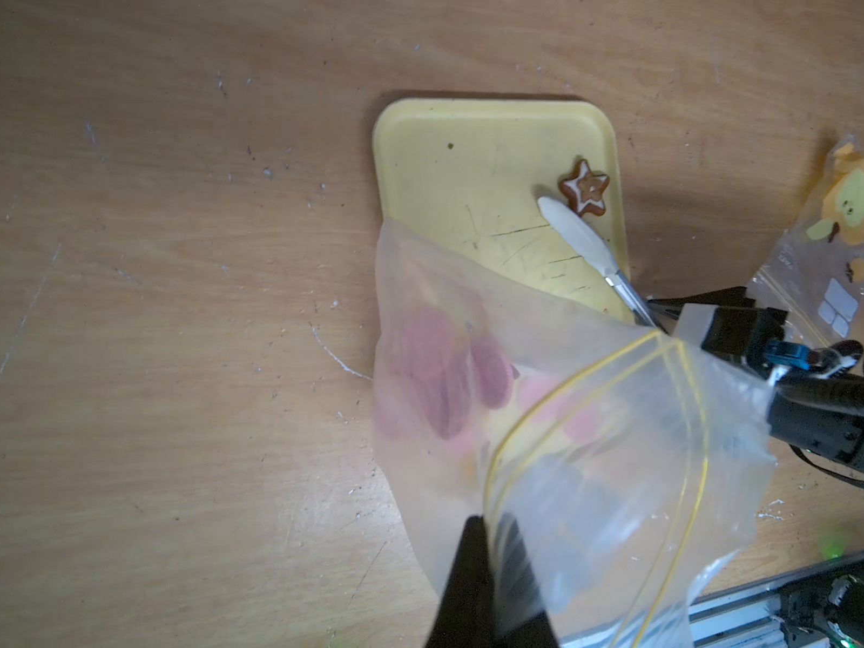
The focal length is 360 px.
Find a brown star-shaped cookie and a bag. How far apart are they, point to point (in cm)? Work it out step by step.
Brown star-shaped cookie: at (581, 185), depth ≈ 33.8 cm
Bag: at (815, 277), depth ≈ 45.5 cm
Difference across the image ≈ 33.0 cm
Depth difference = 45.5 − 33.8 = 11.7 cm
Distance = √(difference across the image² + depth difference²) = √(33.0² + 11.7²) = 35.0 cm
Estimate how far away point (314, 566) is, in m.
0.285
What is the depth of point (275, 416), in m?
0.273
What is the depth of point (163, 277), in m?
0.249
